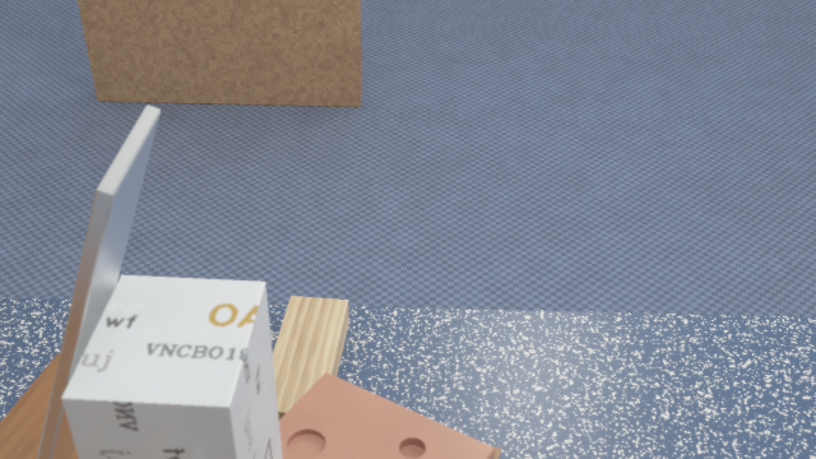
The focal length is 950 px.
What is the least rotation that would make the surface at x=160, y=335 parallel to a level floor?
About 0 deg.

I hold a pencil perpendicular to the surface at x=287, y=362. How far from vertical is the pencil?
About 0 deg.

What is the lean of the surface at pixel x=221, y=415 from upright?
About 0 deg.

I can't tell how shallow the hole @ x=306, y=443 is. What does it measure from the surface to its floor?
About 3 mm.

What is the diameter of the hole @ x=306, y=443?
About 17 mm.

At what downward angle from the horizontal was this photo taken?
About 36 deg.

